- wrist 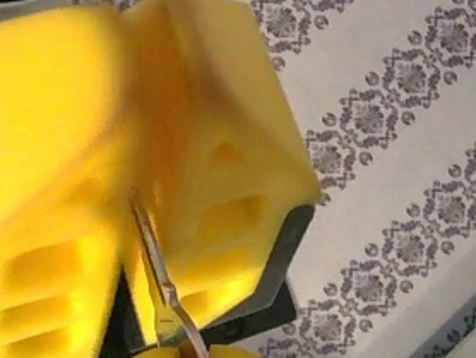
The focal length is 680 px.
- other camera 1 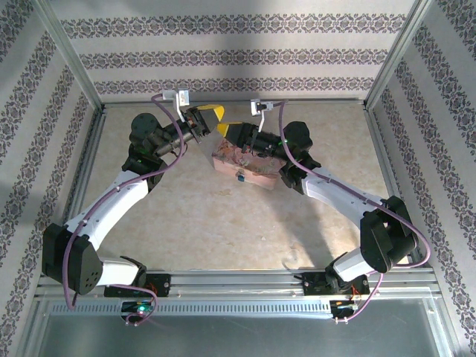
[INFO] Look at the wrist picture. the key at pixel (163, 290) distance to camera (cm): 9.5
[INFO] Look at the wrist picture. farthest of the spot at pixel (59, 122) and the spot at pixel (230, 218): spot at pixel (230, 218)
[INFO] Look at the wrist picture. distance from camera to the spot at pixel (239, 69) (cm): 8.1
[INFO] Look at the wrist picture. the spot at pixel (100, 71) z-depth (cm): 7.1
